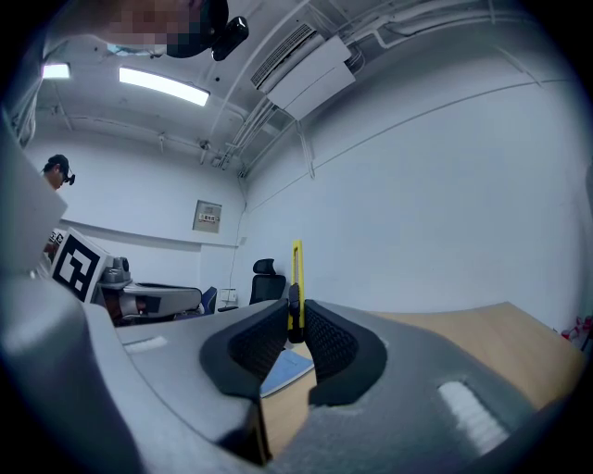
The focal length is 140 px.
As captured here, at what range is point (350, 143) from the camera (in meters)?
1.130

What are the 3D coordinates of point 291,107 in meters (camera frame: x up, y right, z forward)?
(1.417, -0.074, 1.272)

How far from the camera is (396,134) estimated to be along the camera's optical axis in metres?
0.828

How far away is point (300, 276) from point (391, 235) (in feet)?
3.083

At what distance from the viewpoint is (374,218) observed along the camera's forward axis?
92.6cm

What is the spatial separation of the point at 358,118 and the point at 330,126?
34.8 centimetres

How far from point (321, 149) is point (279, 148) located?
2.998 feet

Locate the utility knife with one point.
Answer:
(295, 288)

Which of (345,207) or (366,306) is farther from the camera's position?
(345,207)

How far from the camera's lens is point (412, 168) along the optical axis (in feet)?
2.454

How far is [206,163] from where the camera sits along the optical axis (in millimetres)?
2189

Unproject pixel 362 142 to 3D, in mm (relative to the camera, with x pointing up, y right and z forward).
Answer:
(800, 568, 1041)

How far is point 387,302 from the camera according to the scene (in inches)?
30.50

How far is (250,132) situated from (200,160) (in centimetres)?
108.8

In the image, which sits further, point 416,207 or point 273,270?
point 273,270

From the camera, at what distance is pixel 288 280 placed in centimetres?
147.3

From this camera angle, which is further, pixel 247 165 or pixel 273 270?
pixel 247 165

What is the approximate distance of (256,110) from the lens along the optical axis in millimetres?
1448
